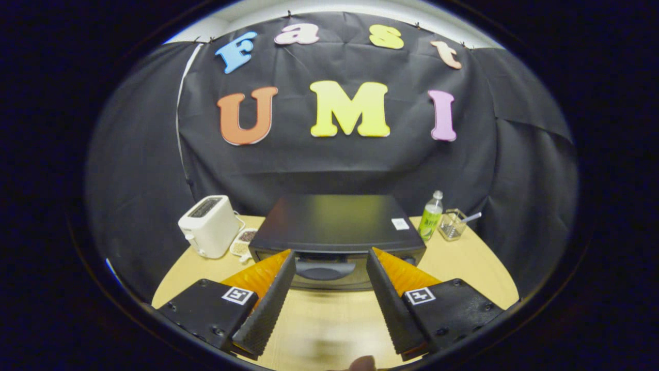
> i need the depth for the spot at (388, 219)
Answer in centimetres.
31.6 cm.
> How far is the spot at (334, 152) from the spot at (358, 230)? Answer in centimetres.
48.9 cm.
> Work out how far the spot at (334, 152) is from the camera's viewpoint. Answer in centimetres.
70.7 cm.
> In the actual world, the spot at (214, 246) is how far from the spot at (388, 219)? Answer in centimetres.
47.8 cm.
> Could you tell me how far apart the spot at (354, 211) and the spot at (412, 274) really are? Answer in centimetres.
26.6 cm.
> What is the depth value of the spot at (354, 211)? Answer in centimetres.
35.6 cm.
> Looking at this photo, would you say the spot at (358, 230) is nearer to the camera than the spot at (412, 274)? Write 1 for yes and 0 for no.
0
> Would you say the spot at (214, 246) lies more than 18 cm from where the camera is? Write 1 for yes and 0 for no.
1
